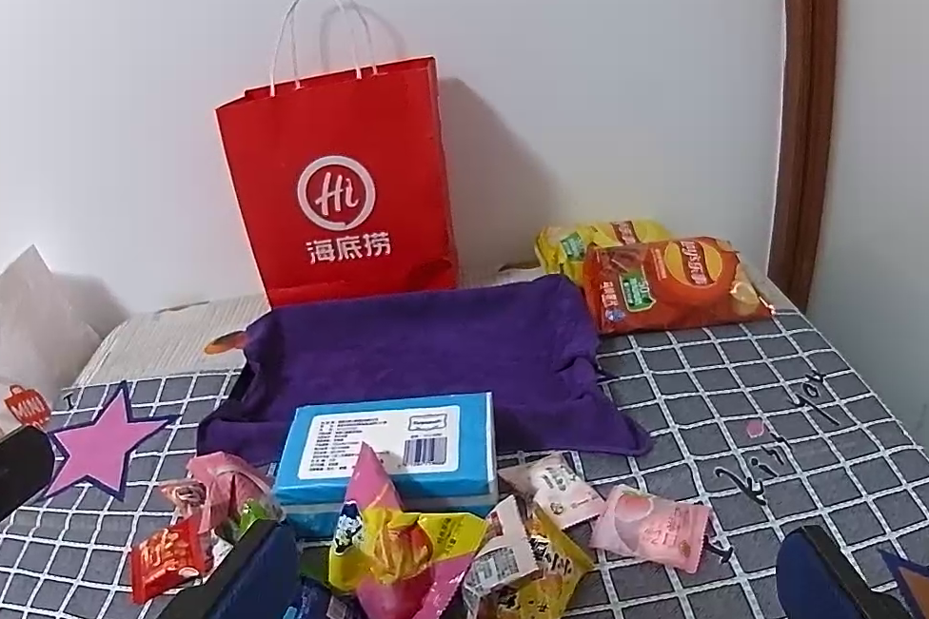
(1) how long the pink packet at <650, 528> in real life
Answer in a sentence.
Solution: It measures roughly 7.3 cm.
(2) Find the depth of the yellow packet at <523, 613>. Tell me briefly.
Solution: Around 32.3 cm.
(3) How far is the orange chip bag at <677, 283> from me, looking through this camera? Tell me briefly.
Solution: 59.3 cm or so.
